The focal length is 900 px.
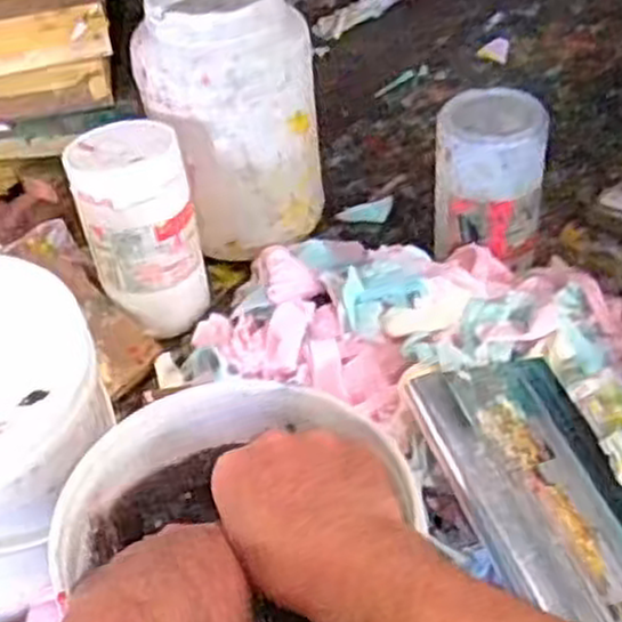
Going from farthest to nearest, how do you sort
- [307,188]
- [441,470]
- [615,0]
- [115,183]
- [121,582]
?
[615,0] → [307,188] → [115,183] → [441,470] → [121,582]

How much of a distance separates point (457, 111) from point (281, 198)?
18.7 centimetres

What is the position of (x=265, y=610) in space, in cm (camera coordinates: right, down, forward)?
(-2.4, 15.7, 46.0)

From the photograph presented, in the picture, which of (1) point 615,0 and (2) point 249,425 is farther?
(1) point 615,0

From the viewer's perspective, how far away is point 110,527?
20.61 inches

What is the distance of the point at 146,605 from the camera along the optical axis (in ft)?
1.23

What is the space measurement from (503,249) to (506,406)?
0.24 meters

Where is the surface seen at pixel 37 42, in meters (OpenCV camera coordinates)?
(-0.234, -0.226, 0.816)

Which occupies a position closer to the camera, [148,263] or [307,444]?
[307,444]

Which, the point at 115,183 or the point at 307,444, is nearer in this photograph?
the point at 307,444

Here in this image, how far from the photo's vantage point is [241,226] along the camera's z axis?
0.91m

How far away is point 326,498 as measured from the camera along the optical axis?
1.470 ft

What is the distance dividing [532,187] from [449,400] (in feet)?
0.86

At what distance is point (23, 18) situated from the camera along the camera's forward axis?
80.3 cm

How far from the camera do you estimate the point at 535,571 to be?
552mm

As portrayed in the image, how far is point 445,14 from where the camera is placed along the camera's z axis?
4.602 ft

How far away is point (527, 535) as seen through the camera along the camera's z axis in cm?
57.0

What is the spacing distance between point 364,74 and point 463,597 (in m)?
0.97

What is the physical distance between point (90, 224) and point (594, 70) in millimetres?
775

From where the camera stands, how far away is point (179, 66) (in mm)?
809

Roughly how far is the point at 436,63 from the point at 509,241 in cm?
54.9

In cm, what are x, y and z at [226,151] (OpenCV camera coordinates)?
(-7.5, -14.2, 84.5)

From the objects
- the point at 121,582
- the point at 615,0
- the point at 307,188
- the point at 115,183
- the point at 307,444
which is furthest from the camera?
the point at 615,0
